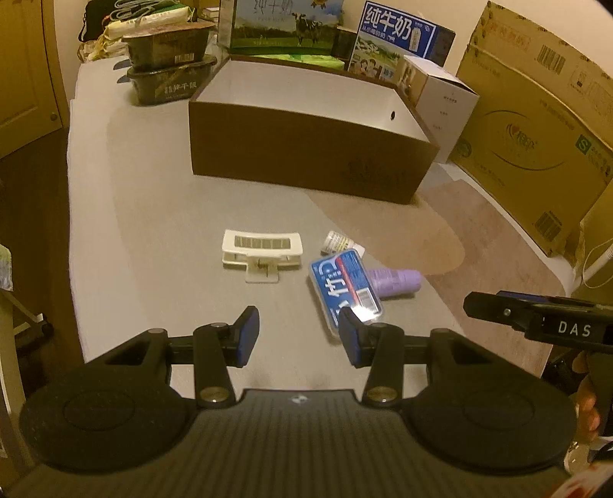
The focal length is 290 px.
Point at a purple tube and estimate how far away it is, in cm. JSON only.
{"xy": [395, 281], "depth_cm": 30.6}
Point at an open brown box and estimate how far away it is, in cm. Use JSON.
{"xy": [306, 161], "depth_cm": 37.6}
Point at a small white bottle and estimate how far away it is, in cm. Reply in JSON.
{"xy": [336, 241], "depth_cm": 32.7}
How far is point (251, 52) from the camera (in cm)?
53.2
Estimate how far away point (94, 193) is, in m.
0.341
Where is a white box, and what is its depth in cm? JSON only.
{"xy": [444, 99], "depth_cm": 43.5}
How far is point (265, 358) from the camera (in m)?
0.255
